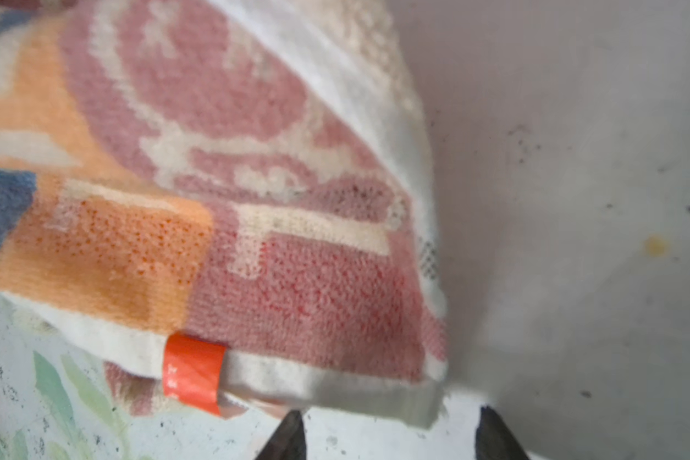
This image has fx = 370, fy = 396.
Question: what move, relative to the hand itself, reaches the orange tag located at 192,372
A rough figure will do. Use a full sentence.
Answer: It needs 5 cm to the left, 1 cm up and 1 cm forward.

